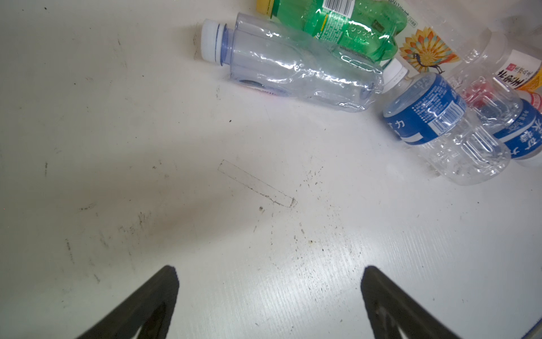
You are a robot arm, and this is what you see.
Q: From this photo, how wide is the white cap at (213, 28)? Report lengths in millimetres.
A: approximately 18 mm
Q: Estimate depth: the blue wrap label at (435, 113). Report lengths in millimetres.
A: approximately 193 mm
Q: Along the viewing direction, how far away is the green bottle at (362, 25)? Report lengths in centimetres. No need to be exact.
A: approximately 19 cm
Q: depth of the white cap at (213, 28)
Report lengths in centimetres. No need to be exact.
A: approximately 17 cm
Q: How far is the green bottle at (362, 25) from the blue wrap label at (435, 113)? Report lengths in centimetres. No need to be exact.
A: approximately 11 cm
